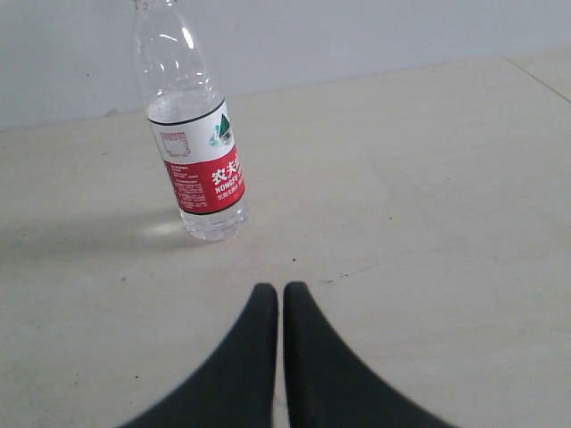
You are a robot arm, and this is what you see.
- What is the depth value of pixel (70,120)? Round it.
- 66 cm
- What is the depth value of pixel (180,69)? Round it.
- 32 cm
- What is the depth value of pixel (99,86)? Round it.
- 64 cm
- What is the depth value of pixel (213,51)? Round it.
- 62 cm
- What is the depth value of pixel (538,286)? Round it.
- 32 cm
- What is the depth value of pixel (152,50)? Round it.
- 32 cm
